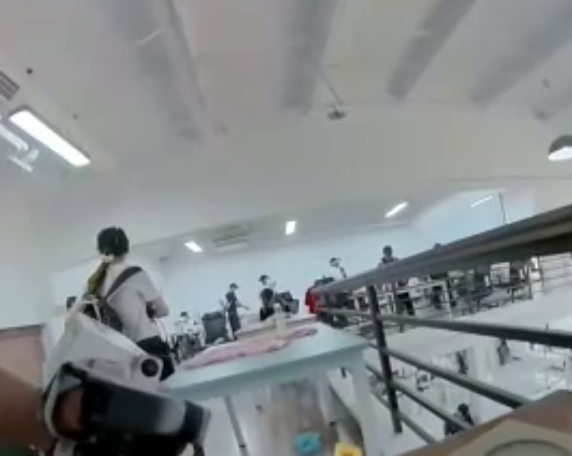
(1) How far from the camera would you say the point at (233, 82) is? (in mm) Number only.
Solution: 3868
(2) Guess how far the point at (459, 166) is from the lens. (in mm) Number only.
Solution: 4633
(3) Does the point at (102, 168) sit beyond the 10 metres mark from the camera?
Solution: no
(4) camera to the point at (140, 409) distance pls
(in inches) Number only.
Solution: 6.8
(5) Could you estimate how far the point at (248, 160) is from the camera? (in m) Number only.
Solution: 4.641
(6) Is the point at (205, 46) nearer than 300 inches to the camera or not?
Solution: yes
